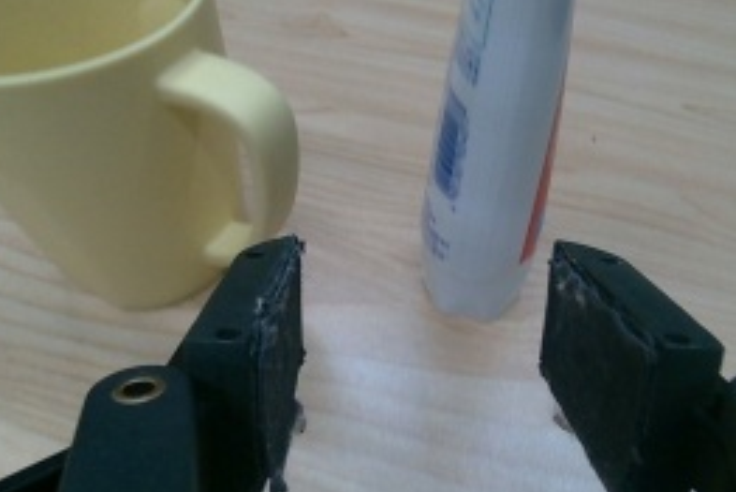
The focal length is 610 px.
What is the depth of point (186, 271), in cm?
20.8
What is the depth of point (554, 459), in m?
0.18
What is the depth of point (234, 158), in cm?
19.3
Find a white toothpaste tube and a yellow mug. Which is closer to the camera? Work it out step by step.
White toothpaste tube: pixel (507, 74), depth ≈ 14.3 cm
Yellow mug: pixel (46, 40), depth ≈ 20.4 cm
Comparison: 14.3 < 20.4
Closer to the camera: white toothpaste tube
